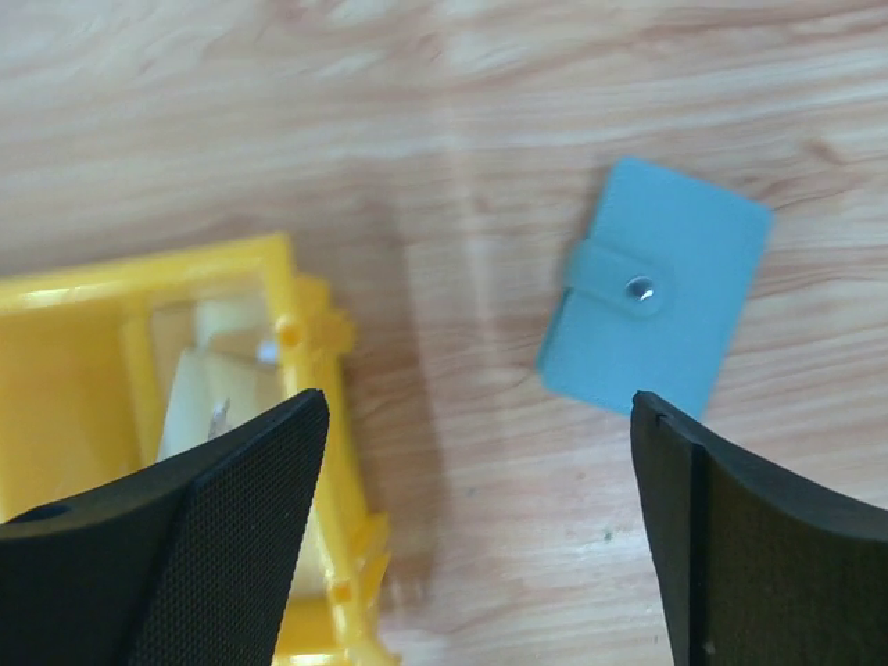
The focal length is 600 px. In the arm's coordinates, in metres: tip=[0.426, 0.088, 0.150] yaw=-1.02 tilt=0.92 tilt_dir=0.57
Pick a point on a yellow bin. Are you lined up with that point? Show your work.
Yellow bin: at (100, 271)
Going straight down, the gripper lands at: (494, 385)
Offset right in the image ≈ -0.129 m
Offset up in the image ≈ 0.040 m
Image right, in the arm's axes = (cos(yaw), sin(yaw)) = (cos(-1.02), sin(-1.02)) = (0.523, -0.852)
Image up, in the arm's axes = (-sin(yaw), cos(yaw)) = (0.852, 0.523)
Move = offset right · image right + offset up · image up = -0.129 · (0.523, -0.852) + 0.040 · (0.852, 0.523) = (-0.033, 0.131) m
New position = tip + move = (0.426, 0.088) + (-0.033, 0.131) = (0.393, 0.219) m
Length of the move = √((-0.033)² + 0.131²) = 0.135 m
Lined up (within 0.02 m)? 0.135 ≥ 0.02, so no
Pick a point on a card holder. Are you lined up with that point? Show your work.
Card holder: at (655, 289)
Going straight down, the gripper lands at: (494, 385)
Offset right in the image ≈ 0.068 m
Offset up in the image ≈ 0.042 m
Image right, in the arm's axes = (cos(yaw), sin(yaw)) = (cos(-1.02), sin(-1.02)) = (0.523, -0.852)
Image up, in the arm's axes = (-sin(yaw), cos(yaw)) = (0.852, 0.523)
Move = offset right · image right + offset up · image up = 0.068 · (0.523, -0.852) + 0.042 · (0.852, 0.523) = (0.071, -0.036) m
New position = tip + move = (0.426, 0.088) + (0.071, -0.036) = (0.497, 0.052) m
Length of the move = √(0.071² + (-0.036)²) = 0.080 m
Lined up (within 0.02 m)? 0.080 ≥ 0.02, so no
